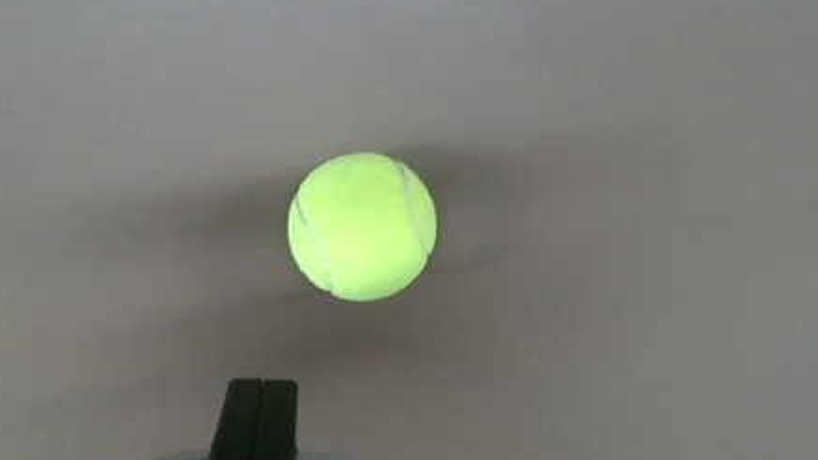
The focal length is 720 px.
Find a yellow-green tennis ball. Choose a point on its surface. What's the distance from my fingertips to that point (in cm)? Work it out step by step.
Where the fingertips would meet: pixel (260, 420), depth ≈ 16.4 cm
Yellow-green tennis ball: pixel (364, 215), depth ≈ 29.4 cm
Forward = object depth - fingertip depth = 29.4 - 16.4 = 13.0 cm
Right of the fingertips ≈ 3.4 cm
Down from the fingertips ≈ -3.5 cm
Total distance = √(forward² + right² + down²) = √(13.0² + 3.4² + (-3.5)²) = 13.9 cm
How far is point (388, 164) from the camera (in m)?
0.31
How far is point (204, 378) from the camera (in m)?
0.36
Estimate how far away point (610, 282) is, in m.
0.34
